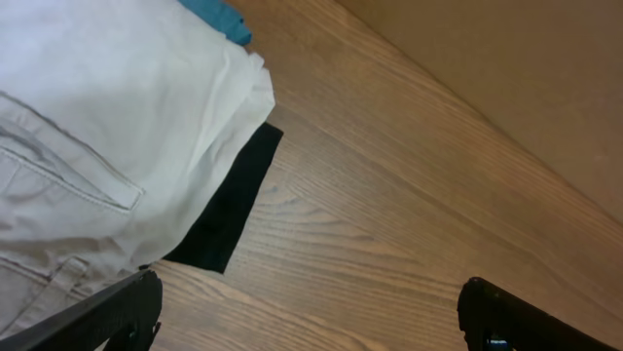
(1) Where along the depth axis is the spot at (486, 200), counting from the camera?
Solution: Around 49.9 cm
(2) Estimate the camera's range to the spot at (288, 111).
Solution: Around 38.4 cm
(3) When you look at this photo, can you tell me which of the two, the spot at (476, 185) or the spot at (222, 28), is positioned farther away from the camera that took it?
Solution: The spot at (476, 185)
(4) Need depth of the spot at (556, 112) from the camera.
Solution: Around 43.5 cm
